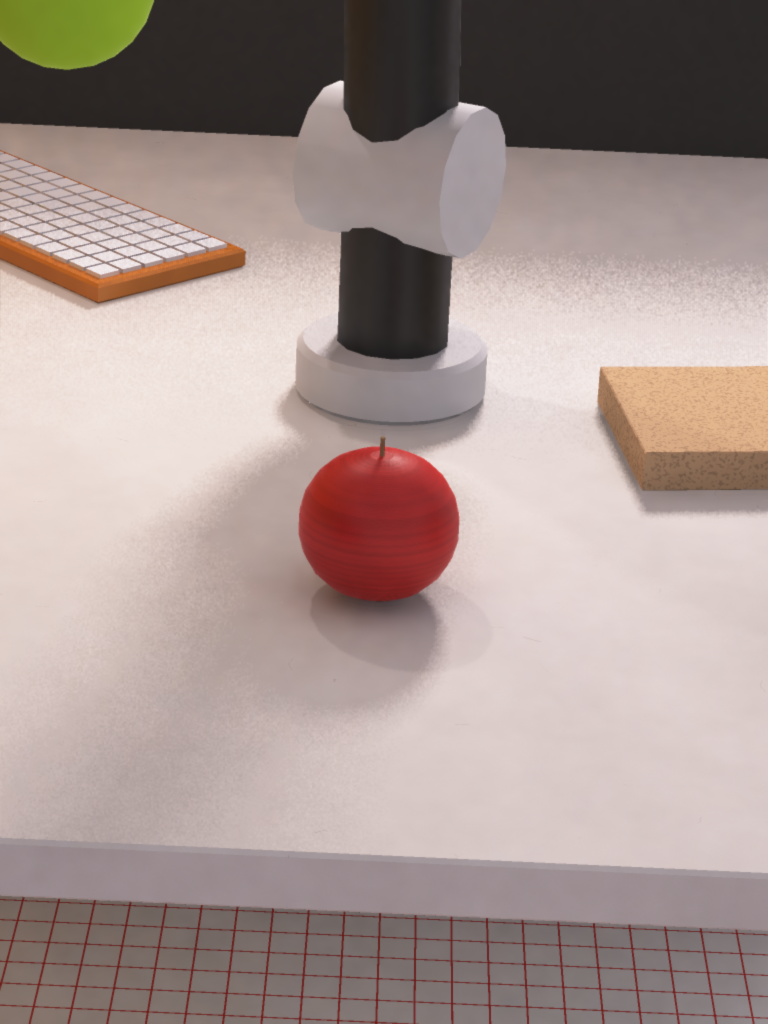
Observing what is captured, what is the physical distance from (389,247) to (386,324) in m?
0.049

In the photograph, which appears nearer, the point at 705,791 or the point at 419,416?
the point at 705,791

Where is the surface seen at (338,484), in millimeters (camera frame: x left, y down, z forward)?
(23, -14, 1348)

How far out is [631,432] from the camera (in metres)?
1.553

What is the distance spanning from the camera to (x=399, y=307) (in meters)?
1.593

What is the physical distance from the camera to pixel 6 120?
2.151m

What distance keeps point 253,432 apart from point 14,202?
1.373 feet

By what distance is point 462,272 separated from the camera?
6.116 ft

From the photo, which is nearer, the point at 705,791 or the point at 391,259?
the point at 705,791

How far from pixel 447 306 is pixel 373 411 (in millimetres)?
83

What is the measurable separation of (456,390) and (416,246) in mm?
93

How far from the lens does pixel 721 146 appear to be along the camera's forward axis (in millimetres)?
2149

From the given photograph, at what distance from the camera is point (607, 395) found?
161.9 cm

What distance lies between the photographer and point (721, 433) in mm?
1548

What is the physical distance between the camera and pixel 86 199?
1.924 meters

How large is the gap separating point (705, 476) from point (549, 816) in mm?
389

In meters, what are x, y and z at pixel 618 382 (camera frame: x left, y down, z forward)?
(-0.144, -0.079, 1.616)

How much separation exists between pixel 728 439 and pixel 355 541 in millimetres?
301

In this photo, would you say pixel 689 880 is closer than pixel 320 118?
Yes

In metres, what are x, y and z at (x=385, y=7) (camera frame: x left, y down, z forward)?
(-0.001, -0.290, 1.512)

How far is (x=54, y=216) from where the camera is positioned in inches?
74.23
